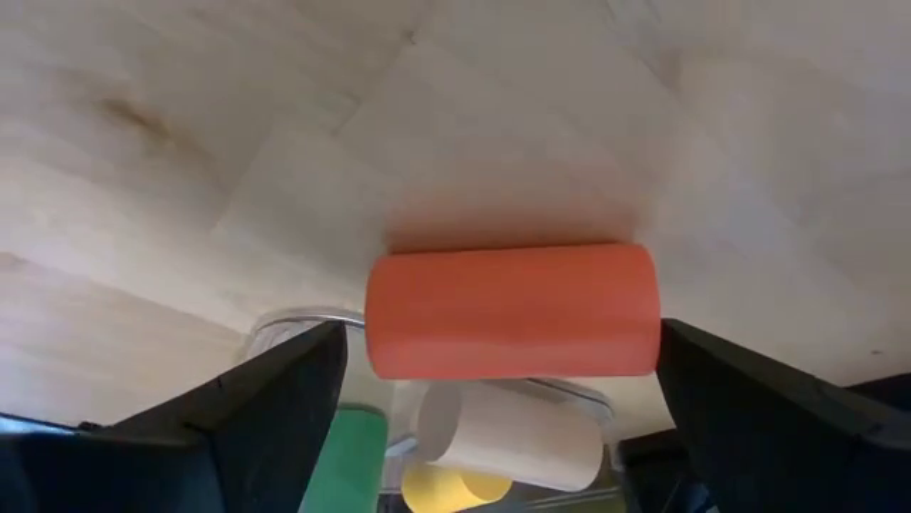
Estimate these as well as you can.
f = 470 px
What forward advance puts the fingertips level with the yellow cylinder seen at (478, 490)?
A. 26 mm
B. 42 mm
B

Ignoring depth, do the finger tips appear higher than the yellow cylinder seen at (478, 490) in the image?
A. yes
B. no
A

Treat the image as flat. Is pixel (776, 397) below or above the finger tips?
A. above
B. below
B

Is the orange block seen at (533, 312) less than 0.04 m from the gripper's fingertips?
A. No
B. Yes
B

